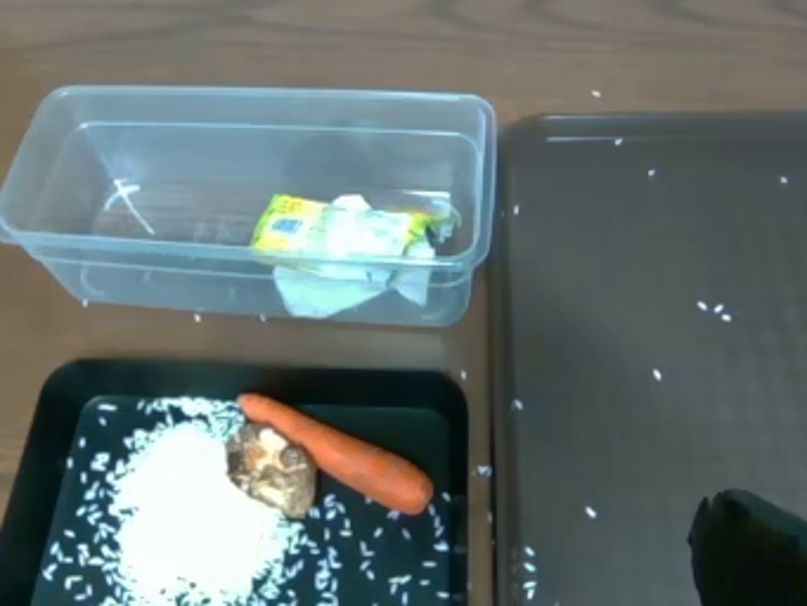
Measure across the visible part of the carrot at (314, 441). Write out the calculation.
Real size: about 13.0 cm
Opposite edges: (243, 406), (429, 499)
Apparent size = sqrt((429 - 243)^2 + (499 - 406)^2) = 208 px
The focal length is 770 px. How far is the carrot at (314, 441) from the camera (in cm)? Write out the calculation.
Distance from the camera = focal length * real size / apparent size = 770 * 13.0 / 208 = 48.1 cm
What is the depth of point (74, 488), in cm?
49.1
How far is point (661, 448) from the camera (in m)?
0.461
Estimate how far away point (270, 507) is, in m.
0.464
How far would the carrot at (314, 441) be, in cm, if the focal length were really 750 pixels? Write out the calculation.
Distance from the camera = focal length * real size / apparent size = 750 * 13.0 / 208 = 46.9 cm
